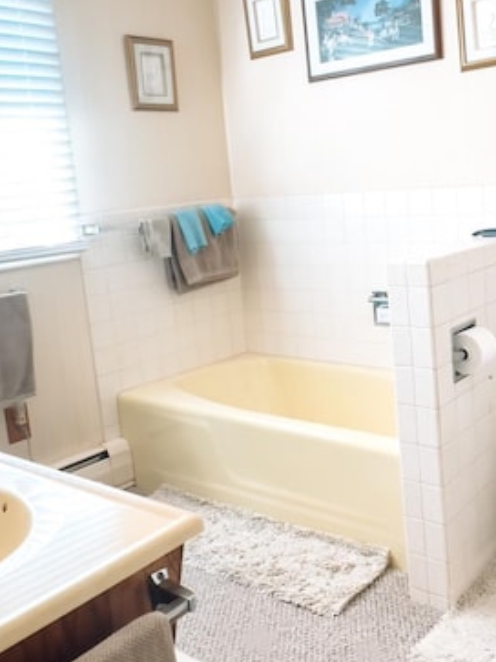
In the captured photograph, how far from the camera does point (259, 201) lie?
3410 millimetres

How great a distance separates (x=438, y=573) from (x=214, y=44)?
2.60m

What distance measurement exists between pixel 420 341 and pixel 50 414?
5.45 ft

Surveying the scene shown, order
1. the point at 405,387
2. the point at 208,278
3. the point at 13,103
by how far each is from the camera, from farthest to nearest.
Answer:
the point at 208,278
the point at 13,103
the point at 405,387

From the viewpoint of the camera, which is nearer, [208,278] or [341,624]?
[341,624]

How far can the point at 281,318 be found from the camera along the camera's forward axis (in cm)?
346

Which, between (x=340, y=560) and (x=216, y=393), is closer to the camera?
(x=340, y=560)

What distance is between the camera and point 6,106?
8.92 feet

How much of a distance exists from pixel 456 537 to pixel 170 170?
205cm

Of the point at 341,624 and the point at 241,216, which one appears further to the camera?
the point at 241,216

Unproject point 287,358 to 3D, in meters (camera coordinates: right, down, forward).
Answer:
(0.21, 0.13, 3.46)

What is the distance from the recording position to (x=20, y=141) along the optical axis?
9.12 ft

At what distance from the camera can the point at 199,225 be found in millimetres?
3215

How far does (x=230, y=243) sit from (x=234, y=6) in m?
1.11

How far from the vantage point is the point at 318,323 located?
3300 millimetres

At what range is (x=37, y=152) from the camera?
283 centimetres

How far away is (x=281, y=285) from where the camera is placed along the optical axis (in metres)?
3.42

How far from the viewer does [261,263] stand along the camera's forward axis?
3.48 meters

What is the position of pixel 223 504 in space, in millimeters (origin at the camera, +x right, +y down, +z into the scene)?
(-79, 673, 2830)

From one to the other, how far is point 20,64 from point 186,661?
2.16 meters

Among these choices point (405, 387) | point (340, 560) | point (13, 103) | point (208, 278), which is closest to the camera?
point (405, 387)

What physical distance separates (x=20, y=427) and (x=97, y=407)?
34 centimetres

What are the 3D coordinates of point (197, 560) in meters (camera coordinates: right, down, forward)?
(-0.15, 0.78, 2.48)
